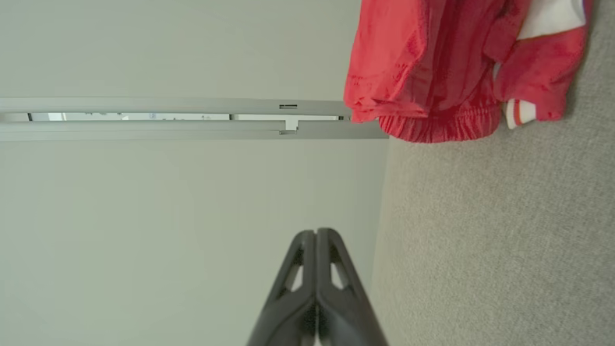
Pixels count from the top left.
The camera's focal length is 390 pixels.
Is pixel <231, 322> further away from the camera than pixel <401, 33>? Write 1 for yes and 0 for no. 1
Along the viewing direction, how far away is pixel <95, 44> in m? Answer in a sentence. The camera is 0.674 m from pixel <95, 44>.
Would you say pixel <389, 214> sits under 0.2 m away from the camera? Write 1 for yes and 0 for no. 0
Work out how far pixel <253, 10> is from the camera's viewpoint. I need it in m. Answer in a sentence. The camera is 0.695 m from pixel <253, 10>.
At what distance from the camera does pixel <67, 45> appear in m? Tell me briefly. Looks like 0.667 m.
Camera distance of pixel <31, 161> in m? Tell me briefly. Looks like 0.721 m.
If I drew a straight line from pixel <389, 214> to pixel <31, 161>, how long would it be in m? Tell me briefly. Close to 0.680 m.
